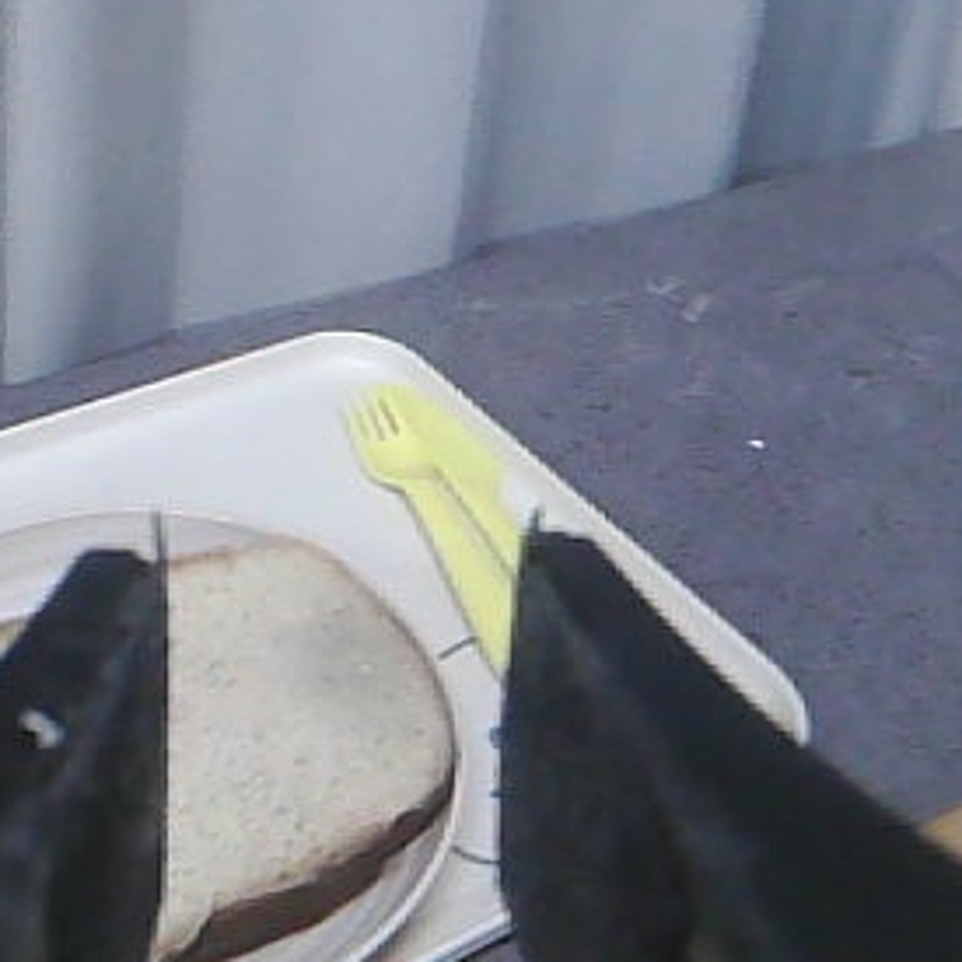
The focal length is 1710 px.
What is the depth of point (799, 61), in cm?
88.2
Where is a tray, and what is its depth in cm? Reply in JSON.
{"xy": [239, 435], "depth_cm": 65.4}
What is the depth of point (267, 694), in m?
0.48
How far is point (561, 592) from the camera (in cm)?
10.5
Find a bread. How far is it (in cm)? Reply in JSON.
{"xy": [309, 729], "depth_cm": 47.5}
